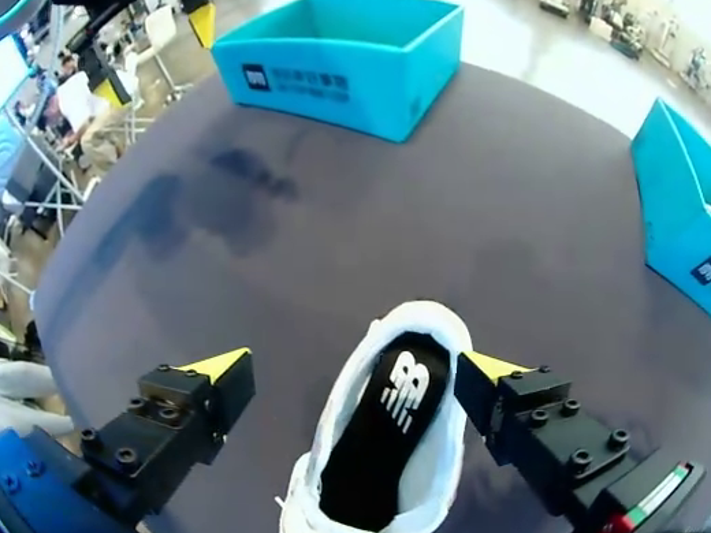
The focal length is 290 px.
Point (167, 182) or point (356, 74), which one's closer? Point (356, 74).
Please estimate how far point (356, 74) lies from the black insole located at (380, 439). 0.382 meters.
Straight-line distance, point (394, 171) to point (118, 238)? 0.459 meters.
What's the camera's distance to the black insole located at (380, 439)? 0.194 meters.
